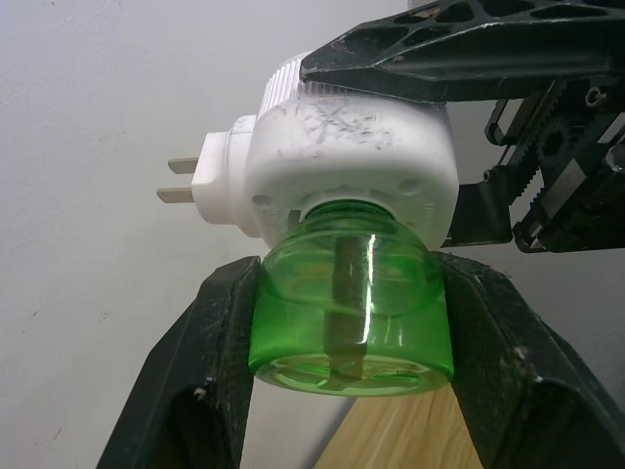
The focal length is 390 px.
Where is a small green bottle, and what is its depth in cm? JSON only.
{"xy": [350, 315], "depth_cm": 6.9}
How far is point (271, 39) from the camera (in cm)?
31.5
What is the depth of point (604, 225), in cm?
10.1
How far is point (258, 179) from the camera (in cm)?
8.6
